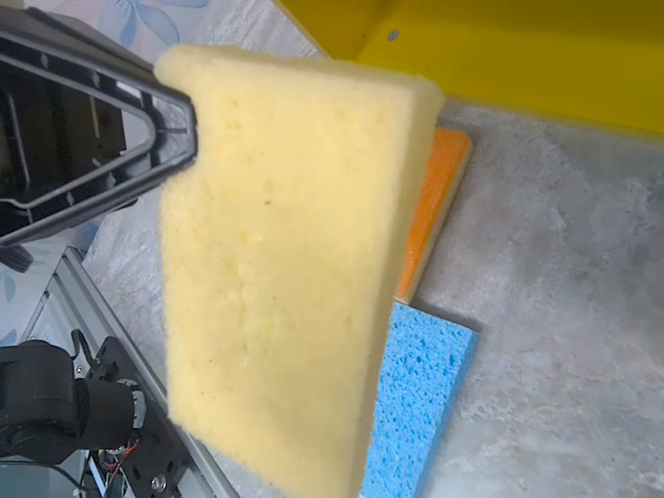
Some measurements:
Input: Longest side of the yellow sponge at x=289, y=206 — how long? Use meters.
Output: 0.106
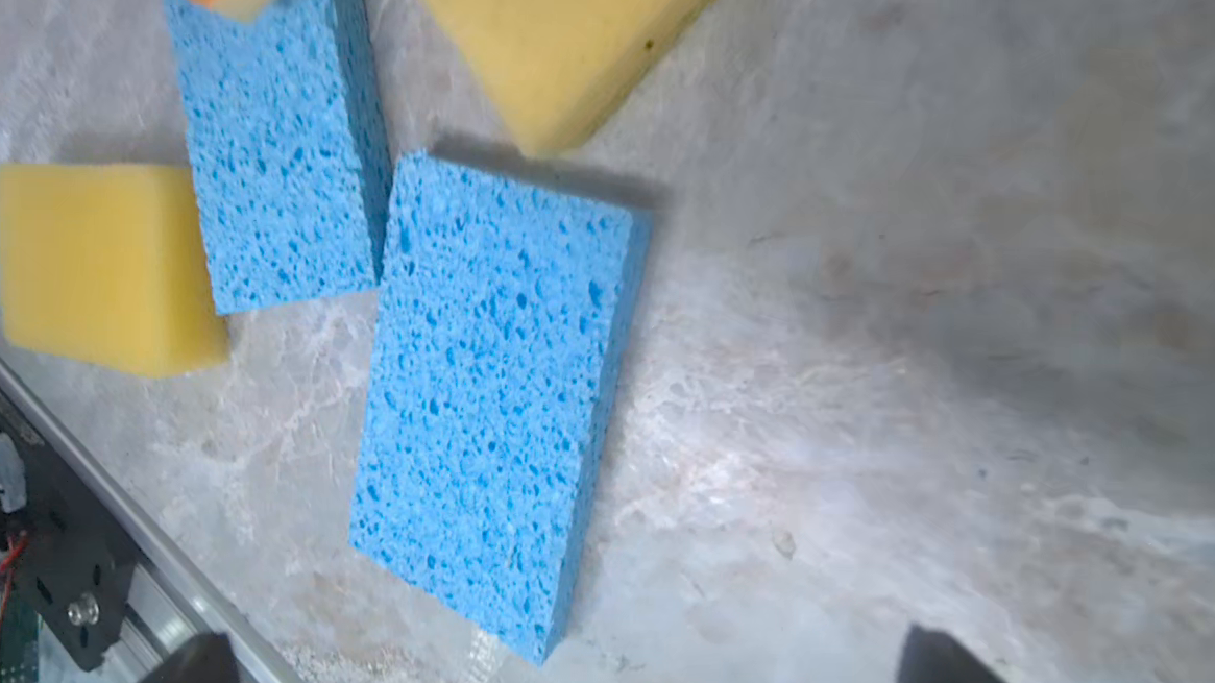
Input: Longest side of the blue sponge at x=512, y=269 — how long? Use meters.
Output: 0.117
